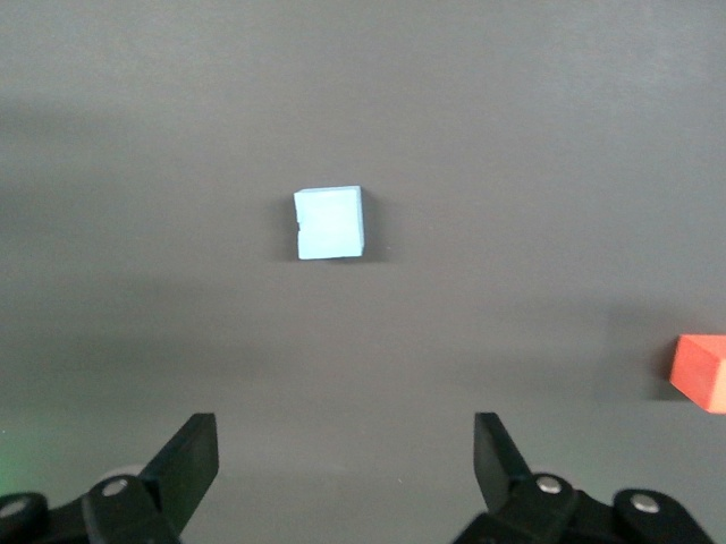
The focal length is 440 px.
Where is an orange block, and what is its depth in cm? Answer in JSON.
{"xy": [700, 368], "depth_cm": 46.5}
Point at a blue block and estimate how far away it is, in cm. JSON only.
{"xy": [329, 221], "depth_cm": 40.1}
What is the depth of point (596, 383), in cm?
50.8
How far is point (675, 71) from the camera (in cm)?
42.2
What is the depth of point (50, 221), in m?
0.454
